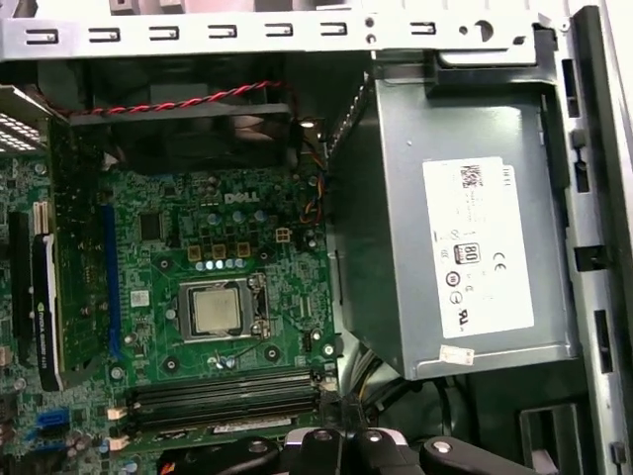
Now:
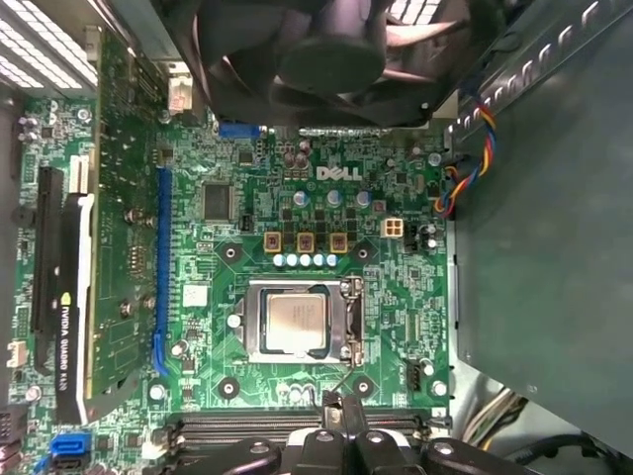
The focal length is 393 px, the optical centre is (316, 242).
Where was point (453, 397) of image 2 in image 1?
[342, 355]
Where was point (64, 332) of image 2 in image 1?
[41, 330]
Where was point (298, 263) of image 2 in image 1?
[214, 267]
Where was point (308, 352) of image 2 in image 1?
[227, 332]
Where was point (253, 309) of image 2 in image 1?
[184, 304]
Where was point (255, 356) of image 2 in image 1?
[189, 339]
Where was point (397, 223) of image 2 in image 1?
[285, 231]
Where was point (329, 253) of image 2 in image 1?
[237, 258]
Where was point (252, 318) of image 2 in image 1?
[184, 310]
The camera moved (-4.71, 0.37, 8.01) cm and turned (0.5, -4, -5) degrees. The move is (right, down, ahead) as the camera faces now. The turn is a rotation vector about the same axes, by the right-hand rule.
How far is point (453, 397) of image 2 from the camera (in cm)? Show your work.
In image 1: (342, 355)
Lens distortion: small
Without the rotation = (342, 355) rotated by (-0.5, 4, 5) degrees = (360, 362)
Parallax in x = 360 - 453 = -93 px
Pixels from centre = 360 - 316 = 44 px
Depth = (focal length * move right - pixels from centre * move ahead) / parallax = (393 * (-4.71) - 44 * 8.01) / (-93) = (-1851.03 - 352.44) / (-93) = -2203.47 / (-93) = 23.7 cm
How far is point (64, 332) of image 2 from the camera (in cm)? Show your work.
In image 1: (41, 330)
Lens distortion: small
Without the rotation = (41, 330) rotated by (-0.5, 4, 5) degrees = (73, 307)
Parallax in y = 307 - 332 = -25 px
Pixels from centre = 307 - 242 = 65 px
Depth = (focal length * move down - pixels from centre * move ahead) / parallax = (393 * 0.37 - 65 * 8.01) / (-25) = (145.41 - 520.65) / (-25) = -375.24 / (-25) = 15.0 cm
